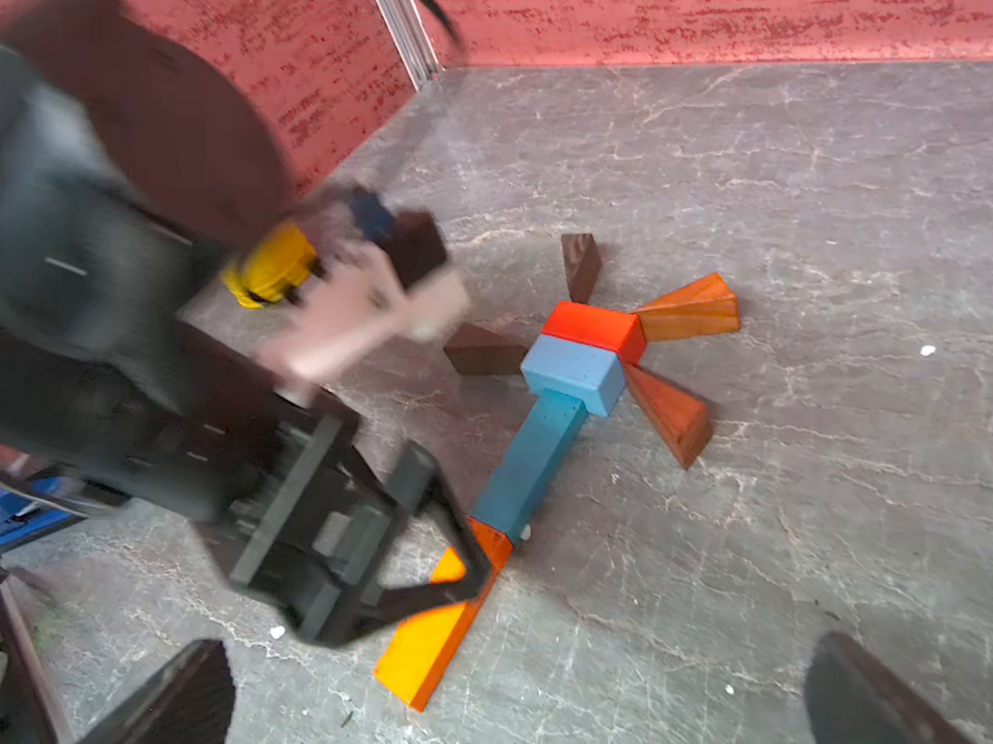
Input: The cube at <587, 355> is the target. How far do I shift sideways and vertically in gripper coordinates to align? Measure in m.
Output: In gripper coordinates, pointing the fingers straight at the cube at <587, 355> calls for a shift of 0.046 m to the right and 0.090 m down.
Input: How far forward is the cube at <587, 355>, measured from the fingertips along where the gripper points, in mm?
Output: Projected onto the approach axis, the distance from the fingertips to the cube at <587, 355> comes to 269 mm.
